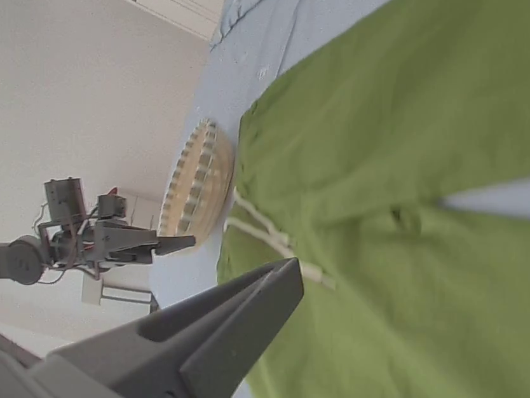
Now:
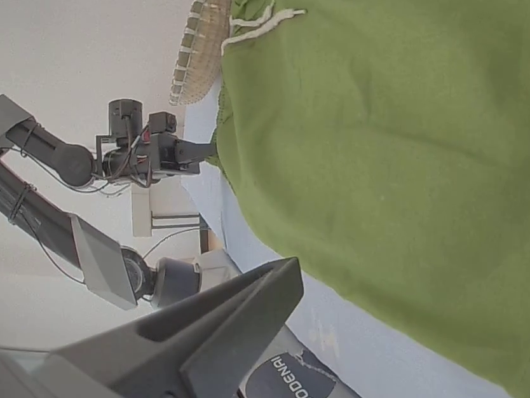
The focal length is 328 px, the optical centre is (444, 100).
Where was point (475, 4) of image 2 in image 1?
[505, 389]
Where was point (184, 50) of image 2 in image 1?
[185, 217]
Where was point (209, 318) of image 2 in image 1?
on the gripper
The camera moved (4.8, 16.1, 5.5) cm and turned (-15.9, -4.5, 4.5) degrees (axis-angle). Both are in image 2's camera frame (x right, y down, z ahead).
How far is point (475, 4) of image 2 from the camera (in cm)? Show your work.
Same point in image 1: (505, 389)
Lens distortion: too large to triangulate
Depth ≈ 13.7 cm
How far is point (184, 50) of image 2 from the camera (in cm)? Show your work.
Same point in image 1: (185, 217)
Lens distortion: too large to triangulate
Depth ≈ 42.1 cm
